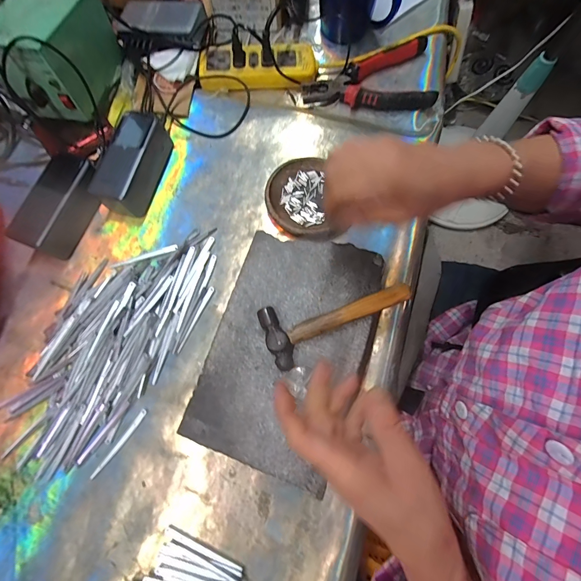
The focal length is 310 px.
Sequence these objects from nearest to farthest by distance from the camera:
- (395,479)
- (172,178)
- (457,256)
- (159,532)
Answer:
1. (395,479)
2. (159,532)
3. (172,178)
4. (457,256)

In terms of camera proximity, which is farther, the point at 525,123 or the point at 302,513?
the point at 525,123

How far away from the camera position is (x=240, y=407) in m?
0.31

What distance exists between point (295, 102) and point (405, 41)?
0.20 meters

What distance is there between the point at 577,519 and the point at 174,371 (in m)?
0.36

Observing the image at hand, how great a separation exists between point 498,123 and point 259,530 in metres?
1.00

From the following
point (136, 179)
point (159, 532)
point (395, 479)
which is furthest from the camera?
point (136, 179)

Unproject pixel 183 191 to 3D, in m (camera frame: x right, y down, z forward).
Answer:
(-0.150, -0.138, 0.434)

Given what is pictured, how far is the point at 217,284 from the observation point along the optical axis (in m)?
0.40

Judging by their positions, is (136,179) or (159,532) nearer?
(159,532)

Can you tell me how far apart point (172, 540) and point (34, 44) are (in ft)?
1.86

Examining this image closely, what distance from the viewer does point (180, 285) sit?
393mm

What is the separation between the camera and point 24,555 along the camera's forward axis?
33.3 centimetres

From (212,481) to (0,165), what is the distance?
53.0 cm

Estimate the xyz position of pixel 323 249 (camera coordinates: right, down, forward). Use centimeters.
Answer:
(3.7, -4.6, 34.8)

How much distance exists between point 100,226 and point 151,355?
0.20 metres

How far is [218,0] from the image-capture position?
1.566ft

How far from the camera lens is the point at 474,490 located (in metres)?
0.24

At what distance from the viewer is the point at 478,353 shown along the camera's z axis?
0.28m

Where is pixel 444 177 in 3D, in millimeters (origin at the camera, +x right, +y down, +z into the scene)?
(125, -92, 250)

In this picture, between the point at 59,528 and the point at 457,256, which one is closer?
the point at 59,528

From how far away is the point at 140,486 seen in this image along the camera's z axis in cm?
34.5

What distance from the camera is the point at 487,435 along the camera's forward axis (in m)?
0.25
